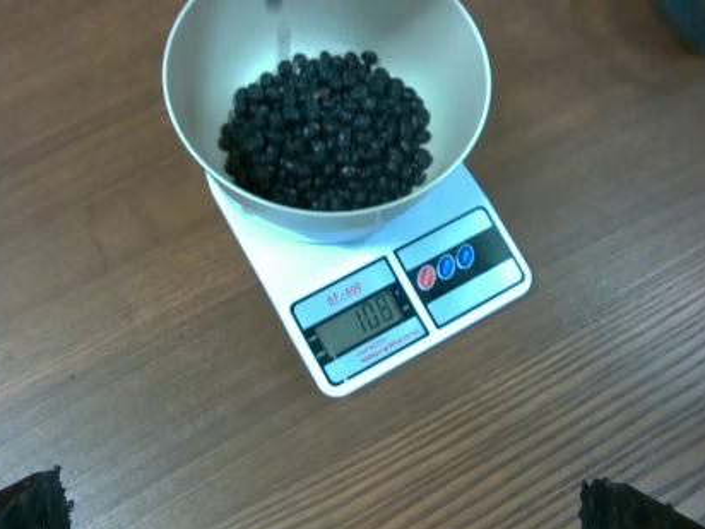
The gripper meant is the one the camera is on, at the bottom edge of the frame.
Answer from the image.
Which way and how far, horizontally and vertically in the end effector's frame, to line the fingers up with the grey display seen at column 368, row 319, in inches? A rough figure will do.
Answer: 1in to the right, then 3in down
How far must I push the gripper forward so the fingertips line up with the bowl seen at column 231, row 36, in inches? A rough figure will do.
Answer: approx. 11in
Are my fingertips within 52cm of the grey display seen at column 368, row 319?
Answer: yes
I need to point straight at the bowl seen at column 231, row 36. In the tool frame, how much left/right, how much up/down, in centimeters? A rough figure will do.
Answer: 6cm to the left, then 7cm up
